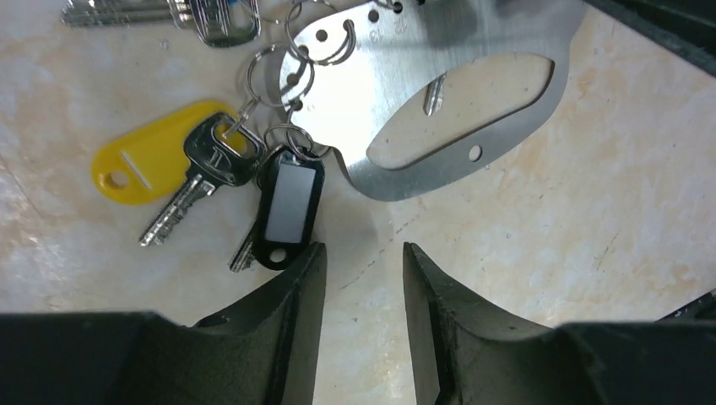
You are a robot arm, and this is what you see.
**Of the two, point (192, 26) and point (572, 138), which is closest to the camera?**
point (192, 26)

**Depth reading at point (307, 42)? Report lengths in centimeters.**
12.5

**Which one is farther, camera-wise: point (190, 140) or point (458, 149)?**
point (458, 149)

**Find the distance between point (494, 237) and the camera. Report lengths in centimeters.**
19.5

